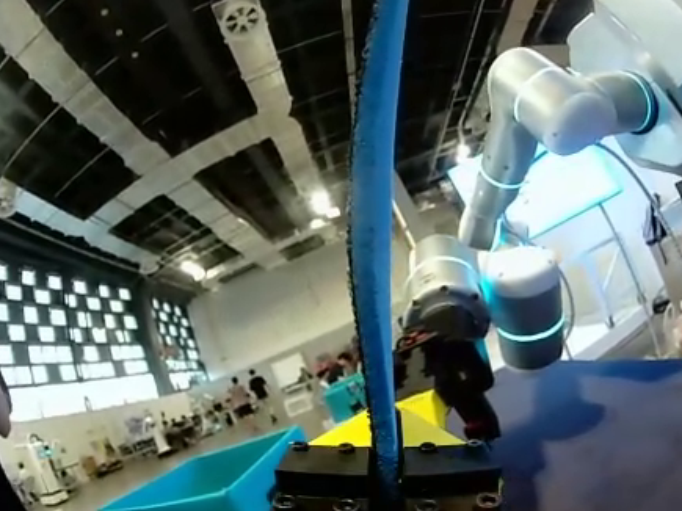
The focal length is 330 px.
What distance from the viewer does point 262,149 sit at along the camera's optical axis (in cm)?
624.6

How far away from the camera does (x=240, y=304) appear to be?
8.01m

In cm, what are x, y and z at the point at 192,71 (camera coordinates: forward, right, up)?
(417.5, -237.5, 283.8)

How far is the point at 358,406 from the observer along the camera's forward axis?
140.8 centimetres

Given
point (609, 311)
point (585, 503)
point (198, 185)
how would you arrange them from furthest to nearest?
point (198, 185) > point (609, 311) > point (585, 503)

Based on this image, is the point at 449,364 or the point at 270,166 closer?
the point at 449,364

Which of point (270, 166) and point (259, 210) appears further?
point (259, 210)

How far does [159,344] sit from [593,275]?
28.741 feet

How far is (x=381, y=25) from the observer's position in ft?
0.19

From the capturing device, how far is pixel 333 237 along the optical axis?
8.05 meters

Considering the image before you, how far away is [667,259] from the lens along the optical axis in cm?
174.4

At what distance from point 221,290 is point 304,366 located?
3.04m

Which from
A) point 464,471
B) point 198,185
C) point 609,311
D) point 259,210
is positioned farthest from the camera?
point 259,210

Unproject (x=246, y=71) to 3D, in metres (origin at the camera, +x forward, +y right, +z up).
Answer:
(4.367, -1.511, 2.801)

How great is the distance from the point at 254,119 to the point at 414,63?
295.1cm

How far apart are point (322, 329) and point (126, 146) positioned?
553.9 cm

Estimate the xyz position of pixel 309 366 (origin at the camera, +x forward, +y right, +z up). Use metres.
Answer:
(6.936, -0.725, -2.383)

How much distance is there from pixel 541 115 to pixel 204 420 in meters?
8.42

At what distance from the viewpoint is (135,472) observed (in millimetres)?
4430

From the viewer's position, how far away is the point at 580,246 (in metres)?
2.84

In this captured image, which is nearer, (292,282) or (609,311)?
(609,311)

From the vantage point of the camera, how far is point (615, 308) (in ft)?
7.96

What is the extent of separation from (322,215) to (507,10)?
6.11 m
